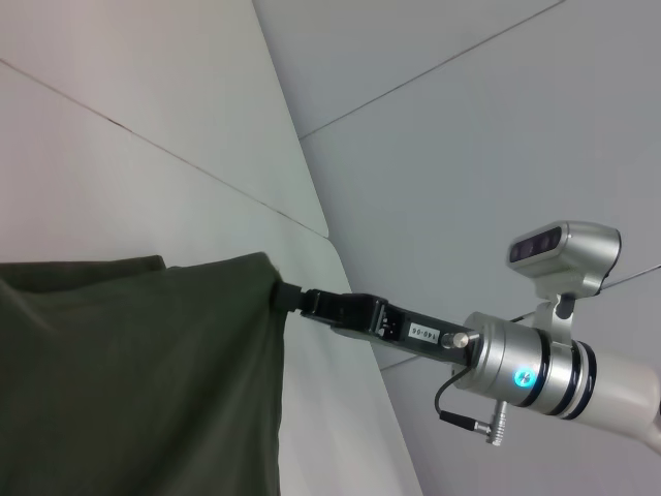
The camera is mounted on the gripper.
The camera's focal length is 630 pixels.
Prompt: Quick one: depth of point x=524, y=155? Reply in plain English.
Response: That's 841 mm.

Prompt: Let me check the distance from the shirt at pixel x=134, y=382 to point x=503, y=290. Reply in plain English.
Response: About 594 mm apart.

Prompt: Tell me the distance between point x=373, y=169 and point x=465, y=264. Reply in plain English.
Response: 194 mm

